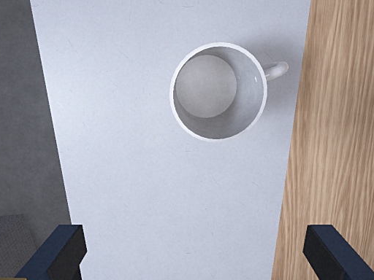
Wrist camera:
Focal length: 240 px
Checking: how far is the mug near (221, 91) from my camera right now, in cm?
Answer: 31.2 centimetres.
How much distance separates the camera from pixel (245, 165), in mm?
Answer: 346 millimetres.
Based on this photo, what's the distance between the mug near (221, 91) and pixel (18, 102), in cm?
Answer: 120.6 centimetres.
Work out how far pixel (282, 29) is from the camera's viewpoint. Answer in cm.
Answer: 29.7 centimetres.
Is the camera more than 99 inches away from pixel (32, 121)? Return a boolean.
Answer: False
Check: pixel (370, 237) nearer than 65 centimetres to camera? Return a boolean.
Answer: True
